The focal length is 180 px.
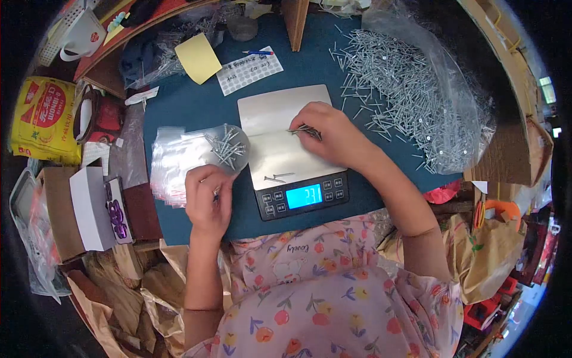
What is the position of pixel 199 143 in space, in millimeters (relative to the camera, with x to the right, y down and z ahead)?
(-165, -64, 316)

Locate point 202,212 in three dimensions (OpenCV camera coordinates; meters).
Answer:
(-0.100, 0.041, 0.199)

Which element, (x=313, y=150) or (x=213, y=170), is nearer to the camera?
(x=213, y=170)

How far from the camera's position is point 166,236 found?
307 millimetres

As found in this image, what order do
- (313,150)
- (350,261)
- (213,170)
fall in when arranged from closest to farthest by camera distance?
(213,170)
(313,150)
(350,261)

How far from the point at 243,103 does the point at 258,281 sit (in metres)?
0.320

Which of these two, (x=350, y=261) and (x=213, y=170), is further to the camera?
(x=350, y=261)

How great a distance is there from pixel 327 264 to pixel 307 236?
0.241 feet

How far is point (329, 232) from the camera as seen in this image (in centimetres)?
35.6

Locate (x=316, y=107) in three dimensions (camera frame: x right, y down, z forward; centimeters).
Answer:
(4.3, -9.7, 24.0)

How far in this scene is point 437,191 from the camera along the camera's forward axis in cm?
50.5

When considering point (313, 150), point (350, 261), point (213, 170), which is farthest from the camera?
point (350, 261)

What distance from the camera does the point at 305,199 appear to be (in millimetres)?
316

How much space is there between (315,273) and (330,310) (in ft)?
0.312

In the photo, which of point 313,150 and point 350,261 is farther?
point 350,261

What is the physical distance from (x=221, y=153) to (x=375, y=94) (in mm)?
326

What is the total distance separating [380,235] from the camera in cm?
84.0

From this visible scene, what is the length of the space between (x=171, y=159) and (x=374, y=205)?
414mm

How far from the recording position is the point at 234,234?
12.74 inches

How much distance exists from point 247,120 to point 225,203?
14.1 cm

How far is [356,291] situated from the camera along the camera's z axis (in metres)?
0.208

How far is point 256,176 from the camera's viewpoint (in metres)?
0.291

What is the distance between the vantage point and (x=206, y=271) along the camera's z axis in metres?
0.250
